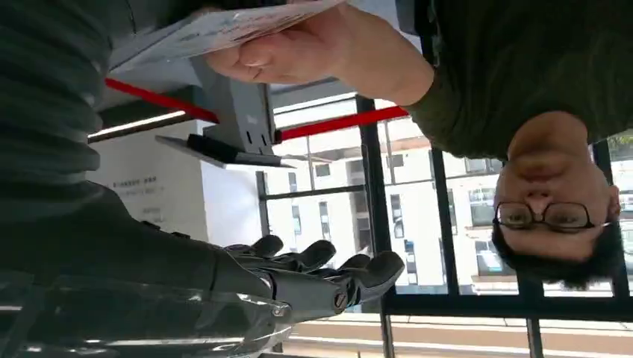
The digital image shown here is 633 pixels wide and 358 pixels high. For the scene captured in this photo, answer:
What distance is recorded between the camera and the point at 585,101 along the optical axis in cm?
53.6

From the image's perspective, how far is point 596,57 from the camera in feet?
1.686

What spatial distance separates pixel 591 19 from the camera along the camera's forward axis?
0.509 metres
